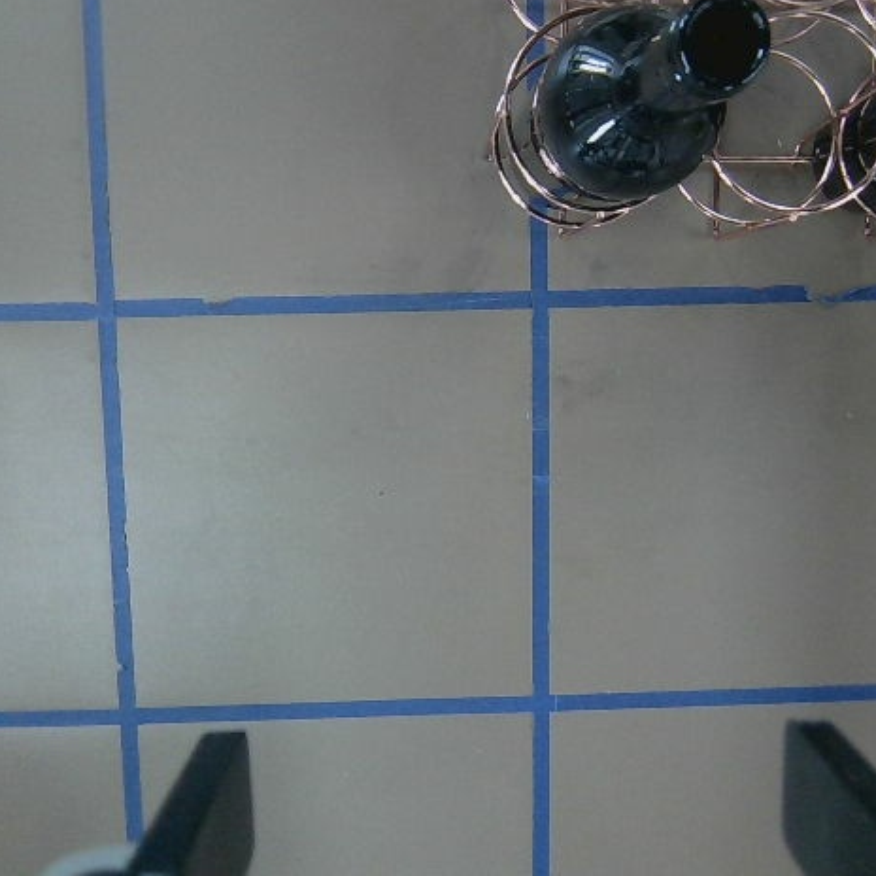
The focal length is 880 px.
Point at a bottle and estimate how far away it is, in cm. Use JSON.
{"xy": [637, 84], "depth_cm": 29.5}
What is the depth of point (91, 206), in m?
0.488
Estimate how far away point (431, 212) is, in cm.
49.3
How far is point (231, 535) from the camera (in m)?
0.509
